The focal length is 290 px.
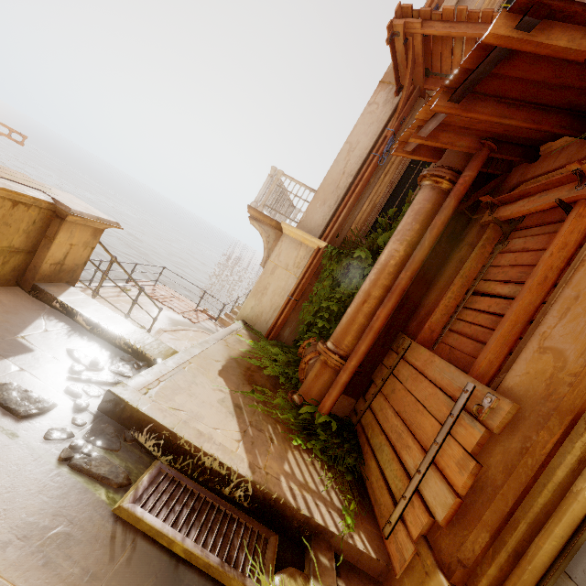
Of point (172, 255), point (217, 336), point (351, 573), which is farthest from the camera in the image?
point (172, 255)

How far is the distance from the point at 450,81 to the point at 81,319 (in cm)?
448

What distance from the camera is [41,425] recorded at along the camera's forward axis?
2.05 metres

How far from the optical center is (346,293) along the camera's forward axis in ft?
18.5

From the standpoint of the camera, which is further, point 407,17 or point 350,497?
point 407,17

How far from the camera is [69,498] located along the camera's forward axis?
1729 mm

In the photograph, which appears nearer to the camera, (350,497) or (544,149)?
(350,497)

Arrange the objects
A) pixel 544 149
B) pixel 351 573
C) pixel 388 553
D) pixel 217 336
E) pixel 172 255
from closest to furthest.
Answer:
pixel 351 573
pixel 388 553
pixel 544 149
pixel 217 336
pixel 172 255

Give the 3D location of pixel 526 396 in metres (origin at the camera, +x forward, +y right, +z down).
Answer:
(2.11, 1.68, 0.74)

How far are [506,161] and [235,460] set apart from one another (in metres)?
4.90

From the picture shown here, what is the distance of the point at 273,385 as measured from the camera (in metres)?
4.34

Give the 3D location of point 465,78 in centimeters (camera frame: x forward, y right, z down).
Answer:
(262, 154, -192)

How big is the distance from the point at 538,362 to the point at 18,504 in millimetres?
3396

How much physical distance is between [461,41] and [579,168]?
13.2ft

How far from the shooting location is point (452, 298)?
3.80 m

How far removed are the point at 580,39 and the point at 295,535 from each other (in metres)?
4.08

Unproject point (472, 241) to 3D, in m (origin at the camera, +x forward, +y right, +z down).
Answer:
(4.01, 2.45, -0.71)

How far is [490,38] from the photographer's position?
203 centimetres

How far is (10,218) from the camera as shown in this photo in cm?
300

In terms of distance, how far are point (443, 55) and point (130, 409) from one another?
732 cm

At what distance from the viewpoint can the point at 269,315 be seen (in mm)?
6691

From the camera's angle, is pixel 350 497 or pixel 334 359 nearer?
pixel 350 497

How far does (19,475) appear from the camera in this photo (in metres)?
1.70
